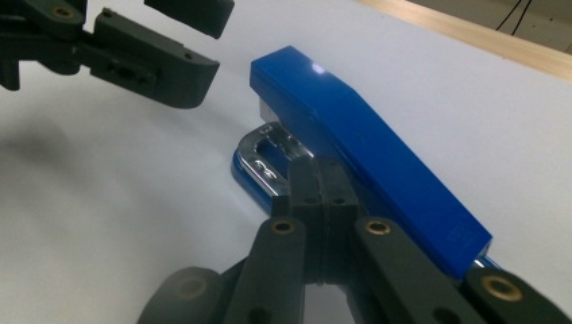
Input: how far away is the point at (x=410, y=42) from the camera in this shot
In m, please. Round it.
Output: approximately 0.25 m
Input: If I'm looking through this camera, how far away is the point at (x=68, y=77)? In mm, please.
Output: approximately 217 mm
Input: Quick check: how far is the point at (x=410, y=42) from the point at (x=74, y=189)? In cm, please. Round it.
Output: approximately 27 cm
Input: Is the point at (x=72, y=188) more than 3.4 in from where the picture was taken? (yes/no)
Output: yes
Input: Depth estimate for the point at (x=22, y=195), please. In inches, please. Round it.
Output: approximately 6 in
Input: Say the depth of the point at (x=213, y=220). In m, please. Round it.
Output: approximately 0.14 m
